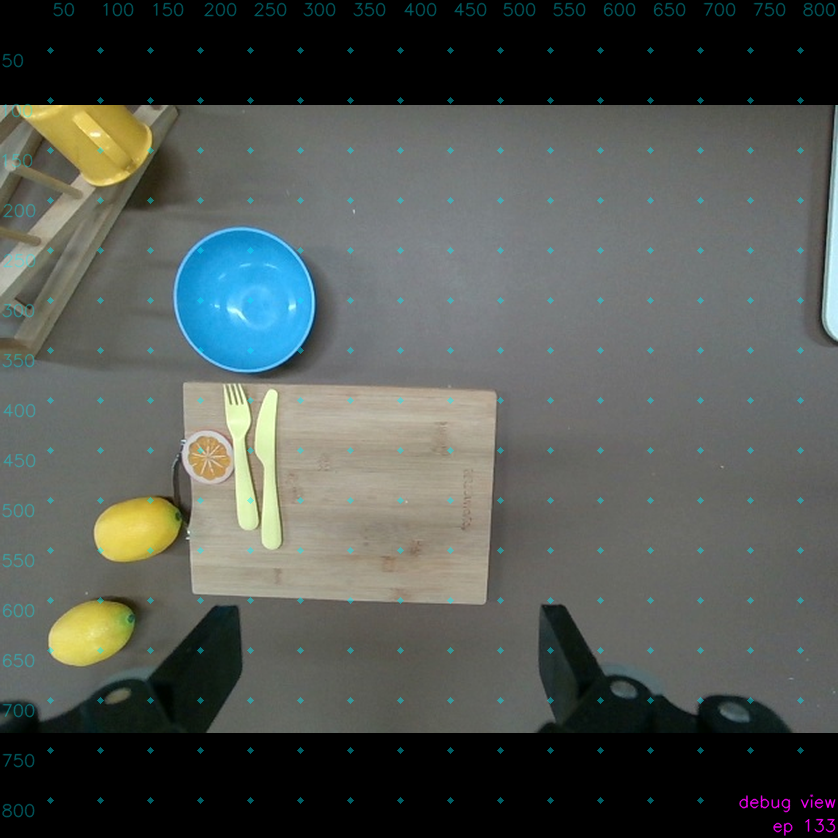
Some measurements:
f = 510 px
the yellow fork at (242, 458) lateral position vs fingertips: Left 7.1 inches.
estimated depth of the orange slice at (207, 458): 21.1 inches.
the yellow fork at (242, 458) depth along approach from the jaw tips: 14.6 inches.
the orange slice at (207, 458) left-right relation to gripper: Left.
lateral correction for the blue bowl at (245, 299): Left.
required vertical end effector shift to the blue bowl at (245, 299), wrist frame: Up 6.3 inches.
